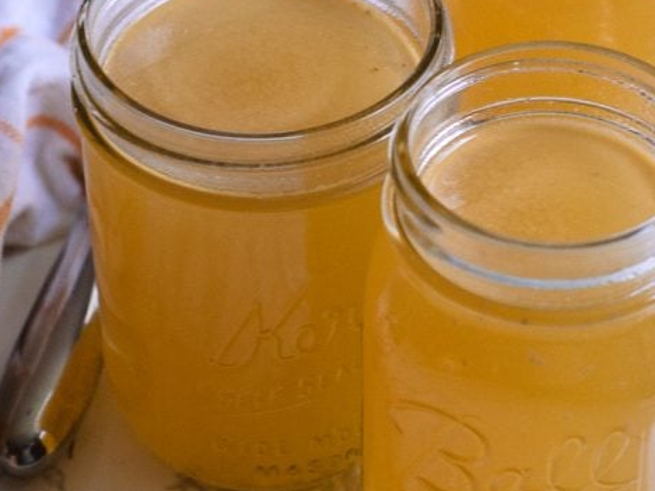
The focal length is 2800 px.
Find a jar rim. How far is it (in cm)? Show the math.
Location: (276, 137)
Edges: (73, 38), (448, 41)
Size in the image = sqrt((448 - 73)^2 + (41 - 38)^2) = 375 px
Real size ≈ 8.4 cm
Distance = focal length * real size / size in the image = 2800 * 8.4 / 375 = 62.7 cm
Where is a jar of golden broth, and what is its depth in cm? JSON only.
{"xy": [545, 344], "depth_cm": 57.8}
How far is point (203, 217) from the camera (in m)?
0.616
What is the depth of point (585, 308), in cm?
57.5
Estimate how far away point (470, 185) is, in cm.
60.6
